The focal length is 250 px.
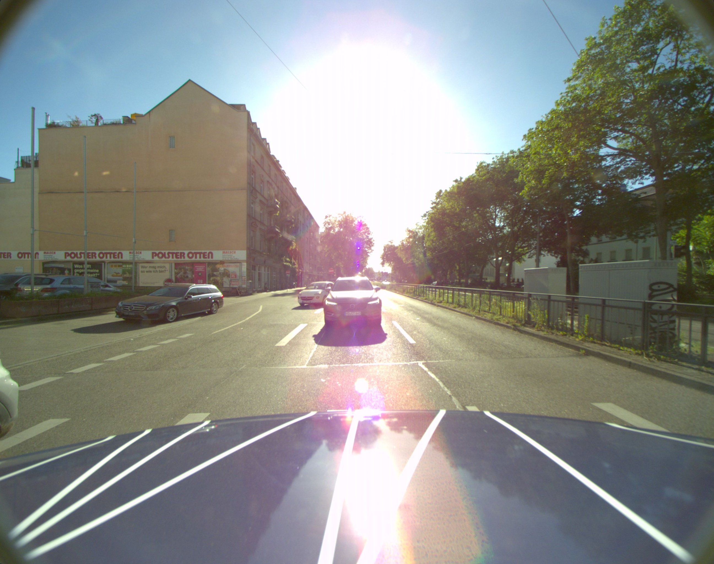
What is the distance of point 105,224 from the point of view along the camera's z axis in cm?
2772

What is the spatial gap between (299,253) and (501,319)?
146 feet

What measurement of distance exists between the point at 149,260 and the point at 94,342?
25.5 meters

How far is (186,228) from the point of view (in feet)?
88.0

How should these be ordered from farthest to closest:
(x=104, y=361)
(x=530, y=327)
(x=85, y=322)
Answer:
(x=85, y=322), (x=530, y=327), (x=104, y=361)

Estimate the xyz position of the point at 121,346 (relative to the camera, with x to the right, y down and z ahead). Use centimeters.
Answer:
(-657, 172, 697)

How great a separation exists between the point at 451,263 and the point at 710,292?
39.4m

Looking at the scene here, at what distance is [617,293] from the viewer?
16.5 feet

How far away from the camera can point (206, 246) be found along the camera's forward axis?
87.4 feet

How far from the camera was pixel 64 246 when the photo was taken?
92.8ft

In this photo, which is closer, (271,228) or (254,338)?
(254,338)

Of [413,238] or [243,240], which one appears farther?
[413,238]

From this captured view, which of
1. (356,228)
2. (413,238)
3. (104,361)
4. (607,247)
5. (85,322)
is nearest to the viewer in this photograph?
(104,361)

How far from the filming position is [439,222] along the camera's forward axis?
40.5 meters

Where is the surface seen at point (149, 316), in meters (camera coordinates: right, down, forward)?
(-7.74, 1.16, 9.30)

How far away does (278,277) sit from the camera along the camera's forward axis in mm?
37103

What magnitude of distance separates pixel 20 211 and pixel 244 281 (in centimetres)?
2852

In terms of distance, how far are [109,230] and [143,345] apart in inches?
1213

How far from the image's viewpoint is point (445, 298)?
1501cm

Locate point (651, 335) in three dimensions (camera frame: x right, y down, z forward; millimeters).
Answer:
(5227, 901, 4469)

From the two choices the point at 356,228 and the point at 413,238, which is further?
the point at 413,238

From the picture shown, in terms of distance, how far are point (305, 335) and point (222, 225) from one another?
2385 centimetres

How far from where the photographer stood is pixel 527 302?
7197mm
